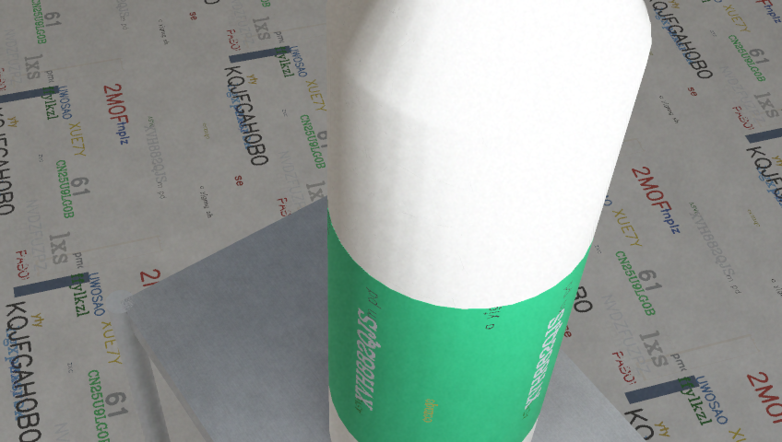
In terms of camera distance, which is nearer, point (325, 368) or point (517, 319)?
point (517, 319)

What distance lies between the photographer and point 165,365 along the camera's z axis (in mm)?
496

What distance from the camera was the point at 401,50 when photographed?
0.895ft

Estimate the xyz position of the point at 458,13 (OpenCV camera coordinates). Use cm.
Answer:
(1.6, -4.9, 26.3)

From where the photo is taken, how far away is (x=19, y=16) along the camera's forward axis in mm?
1424

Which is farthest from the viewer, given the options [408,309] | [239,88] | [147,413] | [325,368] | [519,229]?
[239,88]

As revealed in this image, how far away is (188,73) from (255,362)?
0.93m

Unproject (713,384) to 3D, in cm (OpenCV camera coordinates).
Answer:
(32.7, 16.6, 113.1)

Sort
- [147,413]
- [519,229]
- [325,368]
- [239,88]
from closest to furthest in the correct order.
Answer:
1. [519,229]
2. [325,368]
3. [147,413]
4. [239,88]

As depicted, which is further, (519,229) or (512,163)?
(519,229)

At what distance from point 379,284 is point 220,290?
197 mm

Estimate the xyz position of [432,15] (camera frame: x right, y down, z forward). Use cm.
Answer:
(1.0, -4.9, 26.6)

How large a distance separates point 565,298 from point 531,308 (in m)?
0.02

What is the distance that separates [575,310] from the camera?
3.870ft

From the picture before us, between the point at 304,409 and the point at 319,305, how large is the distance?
55 millimetres

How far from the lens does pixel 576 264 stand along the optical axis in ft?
1.13

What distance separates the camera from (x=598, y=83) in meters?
0.28

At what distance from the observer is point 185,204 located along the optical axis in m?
1.25

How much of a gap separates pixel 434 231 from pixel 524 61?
0.06 metres

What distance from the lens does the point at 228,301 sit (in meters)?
0.52

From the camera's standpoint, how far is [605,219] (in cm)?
125.7

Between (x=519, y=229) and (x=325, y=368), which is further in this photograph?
(x=325, y=368)

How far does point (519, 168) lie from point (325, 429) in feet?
0.75
